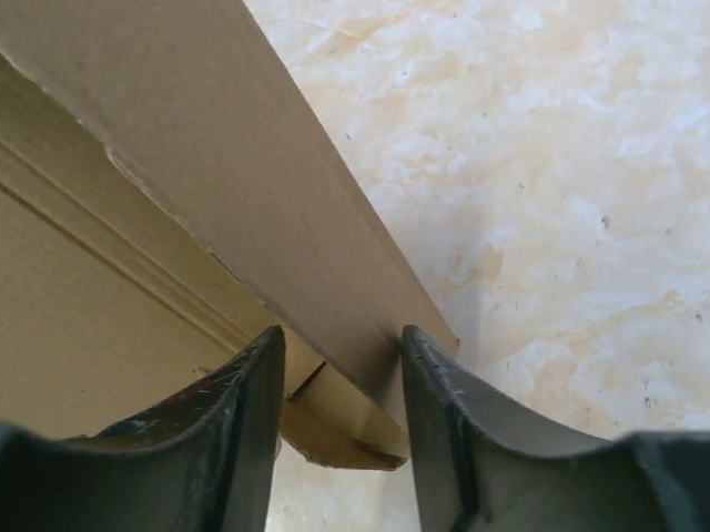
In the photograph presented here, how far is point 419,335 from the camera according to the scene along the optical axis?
13.1cm

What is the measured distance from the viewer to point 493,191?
9.91 inches

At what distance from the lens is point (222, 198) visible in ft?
0.327

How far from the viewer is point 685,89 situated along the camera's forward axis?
9.46 inches

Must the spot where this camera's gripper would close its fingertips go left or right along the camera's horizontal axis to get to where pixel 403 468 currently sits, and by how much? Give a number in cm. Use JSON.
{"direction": "right", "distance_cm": 2.5}

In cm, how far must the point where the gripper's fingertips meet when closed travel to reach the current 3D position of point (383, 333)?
1.3

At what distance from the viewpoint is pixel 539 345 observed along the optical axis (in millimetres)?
210

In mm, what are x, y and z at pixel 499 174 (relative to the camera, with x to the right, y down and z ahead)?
(77, -49, 254)

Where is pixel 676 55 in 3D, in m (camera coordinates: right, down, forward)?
(0.169, -0.111, 0.250)

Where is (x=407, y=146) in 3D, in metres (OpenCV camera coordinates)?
(0.031, -0.070, 0.283)

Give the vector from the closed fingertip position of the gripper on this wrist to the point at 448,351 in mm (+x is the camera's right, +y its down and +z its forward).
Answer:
(44, 16, 59)

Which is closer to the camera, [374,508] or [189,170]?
[189,170]

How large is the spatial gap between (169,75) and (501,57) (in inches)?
9.95

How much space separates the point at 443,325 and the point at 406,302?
0.040 metres

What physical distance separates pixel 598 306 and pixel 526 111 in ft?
0.391

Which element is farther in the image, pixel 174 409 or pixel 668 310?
pixel 668 310

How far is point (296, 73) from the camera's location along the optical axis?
1.136ft

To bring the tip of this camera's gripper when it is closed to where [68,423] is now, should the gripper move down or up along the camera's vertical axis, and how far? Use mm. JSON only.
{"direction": "down", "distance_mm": 42}

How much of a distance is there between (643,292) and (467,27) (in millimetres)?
203

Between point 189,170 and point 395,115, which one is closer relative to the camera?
point 189,170

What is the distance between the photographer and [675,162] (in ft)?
0.740

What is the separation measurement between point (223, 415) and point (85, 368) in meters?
0.140

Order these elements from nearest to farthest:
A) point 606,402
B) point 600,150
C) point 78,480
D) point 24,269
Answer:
point 78,480 → point 24,269 → point 606,402 → point 600,150

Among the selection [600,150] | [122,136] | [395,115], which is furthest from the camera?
[395,115]

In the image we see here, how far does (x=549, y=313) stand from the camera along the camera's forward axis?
0.706 feet

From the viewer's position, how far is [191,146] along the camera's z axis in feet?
0.305

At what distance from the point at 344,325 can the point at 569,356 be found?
4.74 inches
